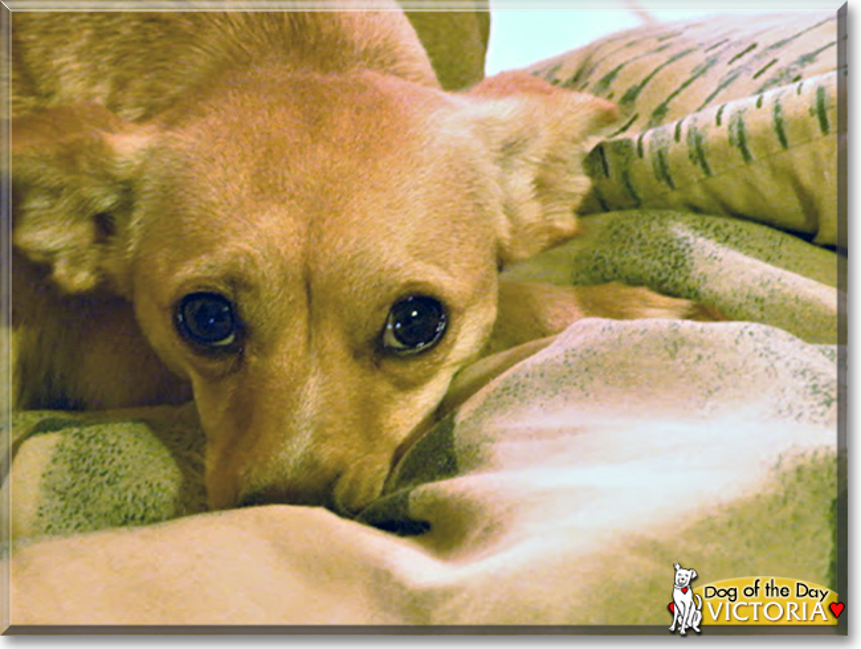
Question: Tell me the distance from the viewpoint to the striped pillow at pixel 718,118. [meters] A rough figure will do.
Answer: Around 0.70 meters.

